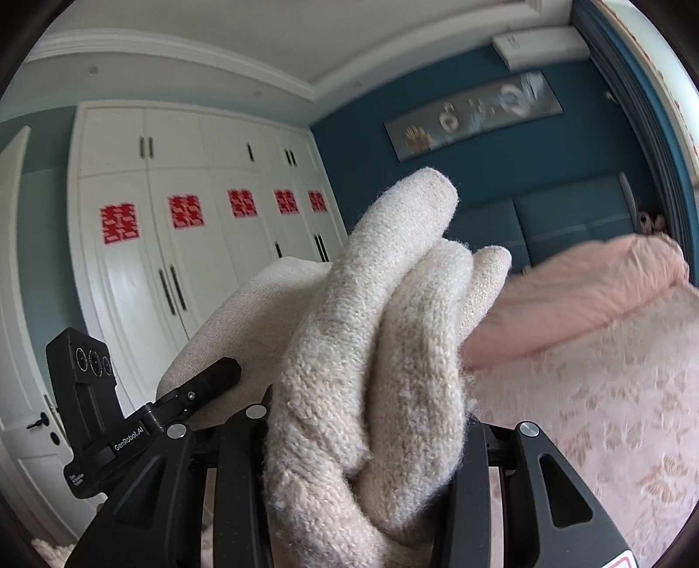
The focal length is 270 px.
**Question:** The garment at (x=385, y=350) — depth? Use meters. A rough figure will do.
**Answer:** 0.07 m

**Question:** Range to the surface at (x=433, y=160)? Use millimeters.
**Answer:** 1835 mm

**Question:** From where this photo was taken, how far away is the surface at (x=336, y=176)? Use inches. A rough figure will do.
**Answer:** 90 in

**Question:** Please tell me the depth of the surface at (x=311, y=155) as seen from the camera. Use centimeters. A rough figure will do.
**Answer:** 220 cm

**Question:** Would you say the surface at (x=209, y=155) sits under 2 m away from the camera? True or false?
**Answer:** true

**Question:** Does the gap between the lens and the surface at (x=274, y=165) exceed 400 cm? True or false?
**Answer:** false

